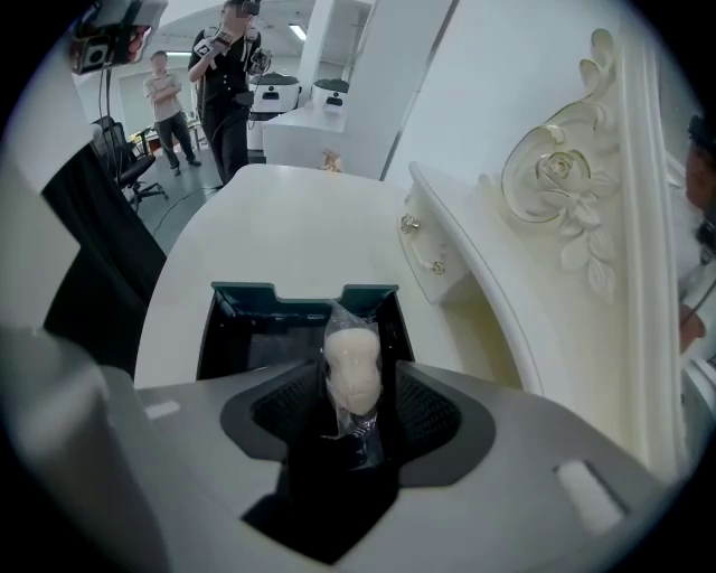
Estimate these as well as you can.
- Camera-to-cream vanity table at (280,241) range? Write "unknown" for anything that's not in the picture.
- 211 millimeters
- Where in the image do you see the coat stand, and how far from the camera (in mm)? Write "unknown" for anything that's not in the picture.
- unknown
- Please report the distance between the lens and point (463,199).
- 189 millimeters
